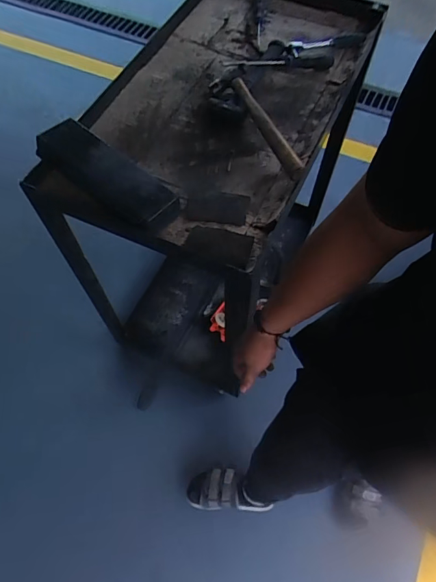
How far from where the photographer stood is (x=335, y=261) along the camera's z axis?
0.559m

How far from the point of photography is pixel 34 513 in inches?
56.27

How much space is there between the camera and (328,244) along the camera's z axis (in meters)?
0.546

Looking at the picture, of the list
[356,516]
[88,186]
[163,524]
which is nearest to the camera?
[88,186]

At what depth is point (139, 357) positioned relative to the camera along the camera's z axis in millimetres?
1361

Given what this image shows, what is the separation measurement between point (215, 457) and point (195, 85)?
1.050m

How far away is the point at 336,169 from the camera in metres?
1.593

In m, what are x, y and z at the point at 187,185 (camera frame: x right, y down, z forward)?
(-0.056, -0.198, 0.791)

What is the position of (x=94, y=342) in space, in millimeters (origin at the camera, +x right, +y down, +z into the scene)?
(-481, 202, 1640)

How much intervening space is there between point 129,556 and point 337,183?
1.499 meters

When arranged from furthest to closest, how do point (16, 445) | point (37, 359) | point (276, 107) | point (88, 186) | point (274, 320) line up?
point (37, 359), point (16, 445), point (276, 107), point (88, 186), point (274, 320)

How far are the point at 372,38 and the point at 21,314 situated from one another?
5.402 ft

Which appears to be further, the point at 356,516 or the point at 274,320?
the point at 356,516

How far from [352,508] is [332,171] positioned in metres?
1.153

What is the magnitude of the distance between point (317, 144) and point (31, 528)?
1.475 meters

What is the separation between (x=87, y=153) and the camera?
75.6cm

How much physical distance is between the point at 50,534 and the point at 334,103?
1.535 m

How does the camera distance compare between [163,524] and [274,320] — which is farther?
[163,524]

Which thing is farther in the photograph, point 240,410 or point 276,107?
point 240,410

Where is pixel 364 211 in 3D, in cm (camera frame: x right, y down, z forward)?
(18.1, -9.8, 51.3)

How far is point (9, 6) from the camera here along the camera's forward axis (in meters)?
2.246

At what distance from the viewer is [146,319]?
145.6 cm

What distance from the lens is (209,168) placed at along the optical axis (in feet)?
2.679
